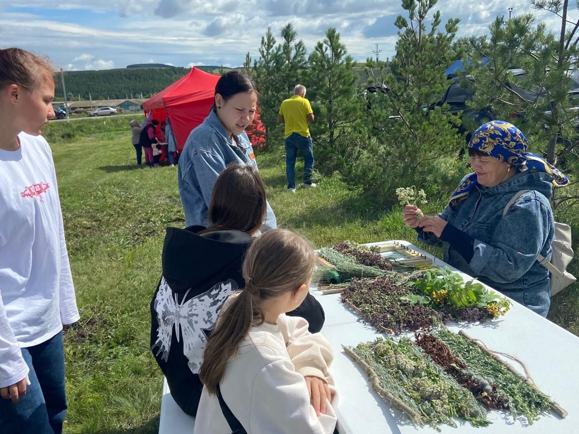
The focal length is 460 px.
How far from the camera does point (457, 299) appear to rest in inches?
82.7

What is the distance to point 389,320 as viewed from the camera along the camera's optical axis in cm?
199

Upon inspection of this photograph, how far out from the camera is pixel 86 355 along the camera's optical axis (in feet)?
11.6

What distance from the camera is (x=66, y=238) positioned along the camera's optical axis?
677 centimetres

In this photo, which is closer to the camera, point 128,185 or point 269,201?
point 269,201

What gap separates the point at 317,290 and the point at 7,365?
4.65ft

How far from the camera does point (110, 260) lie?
564cm

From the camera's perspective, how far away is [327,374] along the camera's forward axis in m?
1.59

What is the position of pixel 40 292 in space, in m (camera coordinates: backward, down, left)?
(-1.76, 0.29, 0.95)

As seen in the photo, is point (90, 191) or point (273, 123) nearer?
point (90, 191)

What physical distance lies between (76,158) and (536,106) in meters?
17.6

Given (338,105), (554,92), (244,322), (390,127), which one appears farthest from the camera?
(338,105)

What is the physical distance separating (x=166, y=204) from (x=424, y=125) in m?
4.74

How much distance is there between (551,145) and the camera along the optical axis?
4.16m

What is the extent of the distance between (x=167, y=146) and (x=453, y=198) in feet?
40.8

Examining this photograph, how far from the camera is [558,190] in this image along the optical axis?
446 centimetres

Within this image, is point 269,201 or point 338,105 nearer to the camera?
point 269,201

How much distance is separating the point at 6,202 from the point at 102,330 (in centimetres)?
256

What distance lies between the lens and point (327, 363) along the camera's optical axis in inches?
66.0

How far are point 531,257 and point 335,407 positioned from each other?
4.72ft

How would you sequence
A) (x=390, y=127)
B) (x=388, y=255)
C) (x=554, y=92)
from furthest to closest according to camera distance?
1. (x=390, y=127)
2. (x=554, y=92)
3. (x=388, y=255)

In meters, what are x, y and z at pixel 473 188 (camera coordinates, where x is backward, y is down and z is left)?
(-2.75, -0.17, -1.10)

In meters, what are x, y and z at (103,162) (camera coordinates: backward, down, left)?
(-15.77, -1.85, 6.34)
